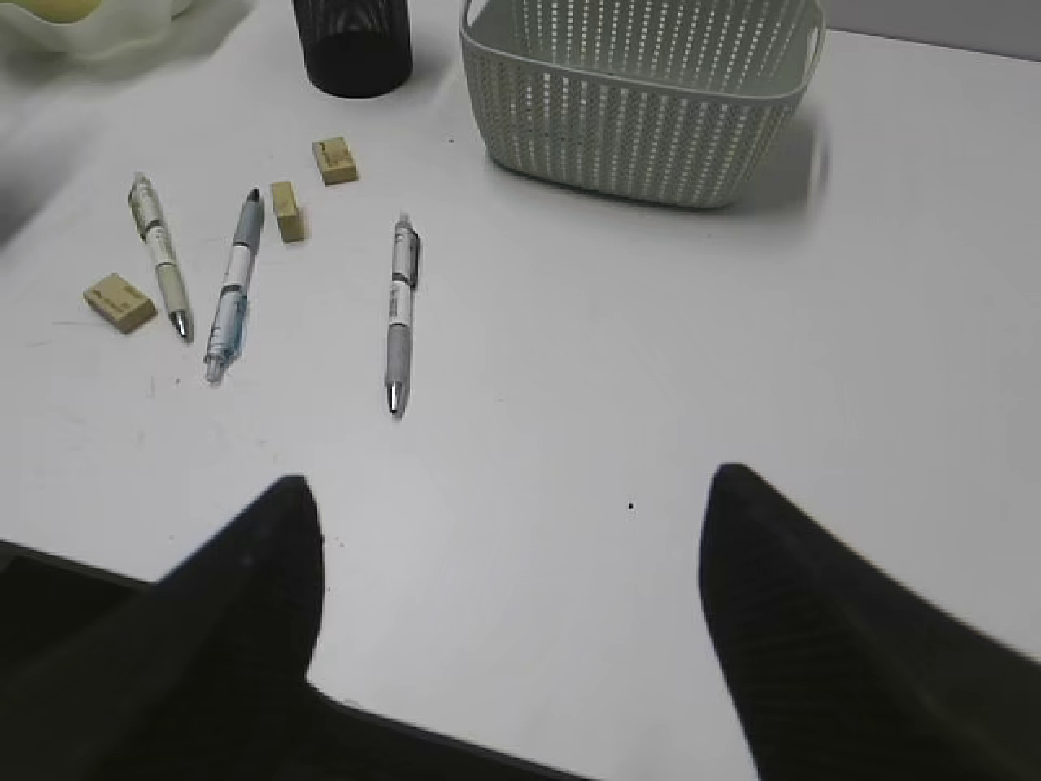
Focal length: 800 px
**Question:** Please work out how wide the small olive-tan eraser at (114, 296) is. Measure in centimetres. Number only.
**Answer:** 2.1

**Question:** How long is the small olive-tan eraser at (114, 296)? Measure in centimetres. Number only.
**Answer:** 3.4

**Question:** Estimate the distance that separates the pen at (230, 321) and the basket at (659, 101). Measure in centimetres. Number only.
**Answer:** 26.1

